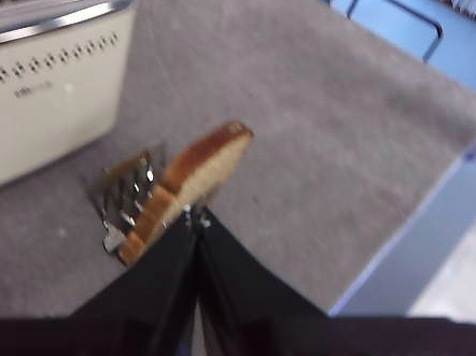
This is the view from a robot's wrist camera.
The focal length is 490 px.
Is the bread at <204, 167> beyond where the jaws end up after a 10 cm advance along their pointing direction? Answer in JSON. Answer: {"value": true}
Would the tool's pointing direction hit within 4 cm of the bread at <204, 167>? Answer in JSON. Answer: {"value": false}
